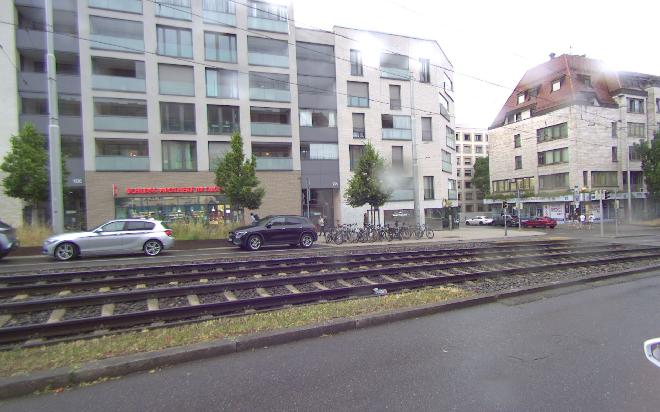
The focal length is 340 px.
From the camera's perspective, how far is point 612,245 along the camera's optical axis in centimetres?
1731

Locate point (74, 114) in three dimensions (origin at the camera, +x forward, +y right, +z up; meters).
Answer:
(24.55, -18.34, 6.36)

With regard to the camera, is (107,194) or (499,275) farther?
(107,194)

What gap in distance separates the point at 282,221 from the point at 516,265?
1054 cm

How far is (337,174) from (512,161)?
3400 centimetres

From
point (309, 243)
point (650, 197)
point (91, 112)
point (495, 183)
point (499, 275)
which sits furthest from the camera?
point (495, 183)

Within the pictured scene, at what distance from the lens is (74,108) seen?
26.3 m

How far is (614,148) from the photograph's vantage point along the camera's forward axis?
45.4 metres

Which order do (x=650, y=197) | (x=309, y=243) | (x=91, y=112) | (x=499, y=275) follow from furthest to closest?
(x=650, y=197) → (x=91, y=112) → (x=309, y=243) → (x=499, y=275)

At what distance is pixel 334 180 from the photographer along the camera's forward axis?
3102 cm

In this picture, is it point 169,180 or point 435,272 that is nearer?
point 435,272

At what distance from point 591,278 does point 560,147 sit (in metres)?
45.8

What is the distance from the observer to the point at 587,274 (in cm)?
750

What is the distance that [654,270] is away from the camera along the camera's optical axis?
29.0 ft

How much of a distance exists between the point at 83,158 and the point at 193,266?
69.1 ft

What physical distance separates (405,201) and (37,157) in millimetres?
27609

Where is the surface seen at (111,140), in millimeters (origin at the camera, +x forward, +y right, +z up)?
(26823, -17165, 4952)

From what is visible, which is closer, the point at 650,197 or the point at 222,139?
the point at 222,139

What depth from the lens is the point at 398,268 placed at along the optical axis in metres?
9.05

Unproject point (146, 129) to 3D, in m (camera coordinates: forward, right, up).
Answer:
(25.89, -13.91, 5.60)

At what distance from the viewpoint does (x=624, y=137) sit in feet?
149

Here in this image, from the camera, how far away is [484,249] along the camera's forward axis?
600 inches

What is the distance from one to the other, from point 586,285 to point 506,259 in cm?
479
